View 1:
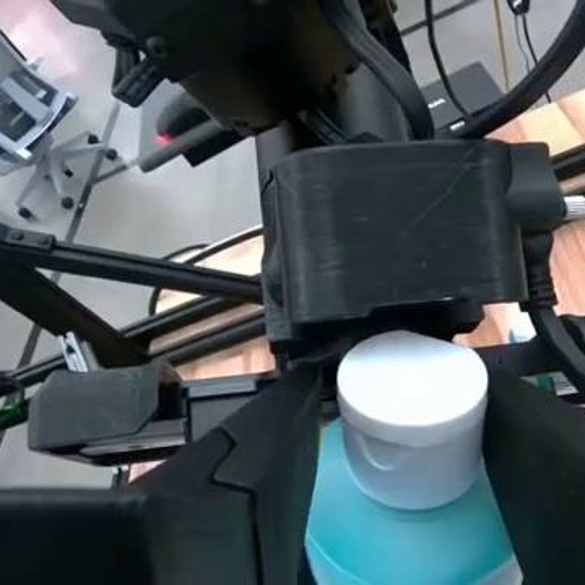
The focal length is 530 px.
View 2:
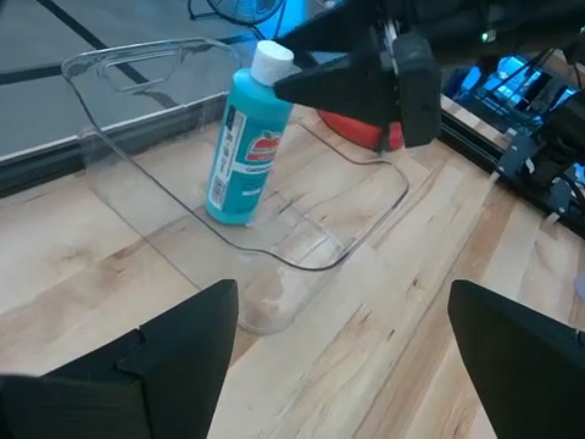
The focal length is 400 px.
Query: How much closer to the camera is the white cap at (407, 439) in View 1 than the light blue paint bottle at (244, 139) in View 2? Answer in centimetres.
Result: 21.9
